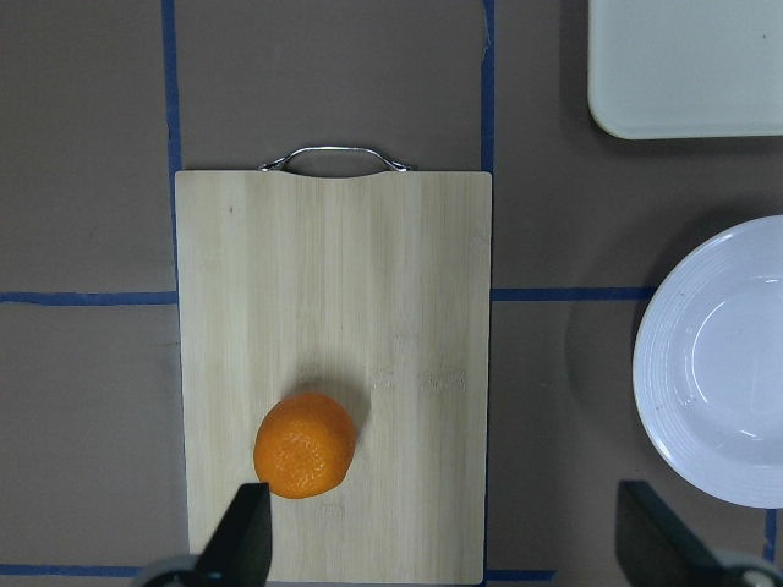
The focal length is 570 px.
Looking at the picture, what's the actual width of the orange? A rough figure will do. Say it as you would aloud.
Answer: Sixty-eight millimetres.
